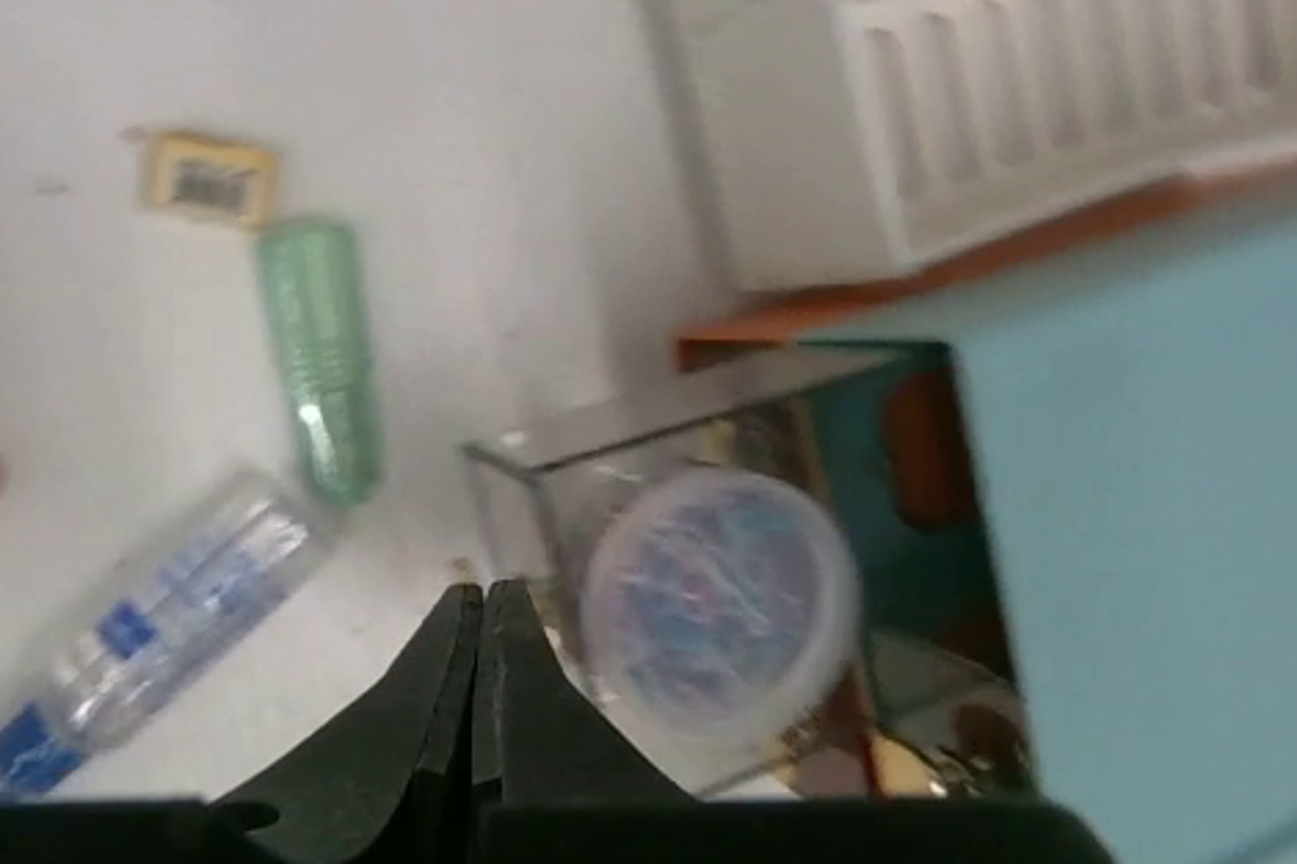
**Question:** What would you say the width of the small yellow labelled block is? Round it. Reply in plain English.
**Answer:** The small yellow labelled block: about 2 centimeters.

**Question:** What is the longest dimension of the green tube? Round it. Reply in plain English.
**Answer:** It's about 9 centimeters long.

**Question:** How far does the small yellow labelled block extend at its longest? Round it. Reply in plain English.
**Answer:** I'd say 3 centimeters.

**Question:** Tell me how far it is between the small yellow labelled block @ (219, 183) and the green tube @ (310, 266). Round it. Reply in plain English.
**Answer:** 3 centimeters

